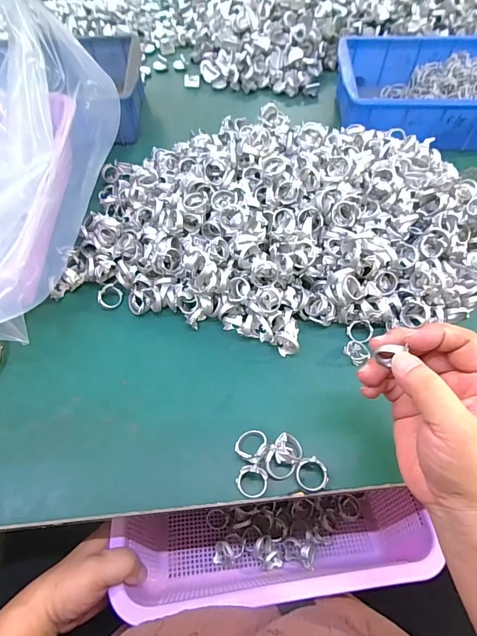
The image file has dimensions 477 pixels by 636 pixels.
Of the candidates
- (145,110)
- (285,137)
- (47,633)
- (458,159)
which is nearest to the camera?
(47,633)

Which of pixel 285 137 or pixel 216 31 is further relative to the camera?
pixel 216 31

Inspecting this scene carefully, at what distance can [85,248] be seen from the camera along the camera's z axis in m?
0.42

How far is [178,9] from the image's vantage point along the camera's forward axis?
28.37 inches

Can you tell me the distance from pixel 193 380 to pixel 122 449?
83 millimetres

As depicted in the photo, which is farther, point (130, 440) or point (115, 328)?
point (115, 328)

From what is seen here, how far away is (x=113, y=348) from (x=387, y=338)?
0.25 metres

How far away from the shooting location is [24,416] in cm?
32.6

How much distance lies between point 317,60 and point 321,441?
0.59m

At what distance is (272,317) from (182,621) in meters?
0.23

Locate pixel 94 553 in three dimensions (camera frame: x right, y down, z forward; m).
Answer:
(-0.121, 0.198, 0.314)

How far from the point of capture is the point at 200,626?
22.9cm

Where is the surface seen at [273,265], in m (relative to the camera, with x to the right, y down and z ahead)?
(0.033, -0.049, 0.352)

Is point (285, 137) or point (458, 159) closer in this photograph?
point (285, 137)

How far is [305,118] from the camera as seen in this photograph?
58.6 cm

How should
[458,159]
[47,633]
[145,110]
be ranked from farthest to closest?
[145,110], [458,159], [47,633]

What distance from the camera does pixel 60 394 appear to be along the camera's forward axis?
335 millimetres

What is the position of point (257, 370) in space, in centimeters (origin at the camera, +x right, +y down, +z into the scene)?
(1.8, 4.9, 34.9)

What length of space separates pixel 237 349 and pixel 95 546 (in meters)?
0.21

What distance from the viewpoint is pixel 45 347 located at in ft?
1.18

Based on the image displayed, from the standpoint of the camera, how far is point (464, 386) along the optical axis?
23.2 centimetres

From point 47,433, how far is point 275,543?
25.8 cm

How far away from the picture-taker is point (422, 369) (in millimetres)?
228
